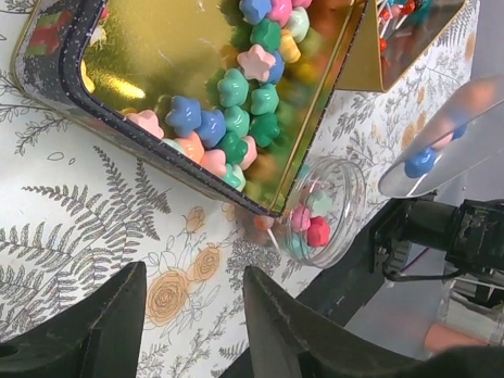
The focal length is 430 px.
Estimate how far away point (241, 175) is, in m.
0.290
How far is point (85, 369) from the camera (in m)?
0.071
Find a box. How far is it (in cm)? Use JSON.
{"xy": [164, 45], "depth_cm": 23.7}
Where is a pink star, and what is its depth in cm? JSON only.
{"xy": [255, 61], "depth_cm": 26.8}
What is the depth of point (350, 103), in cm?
41.0
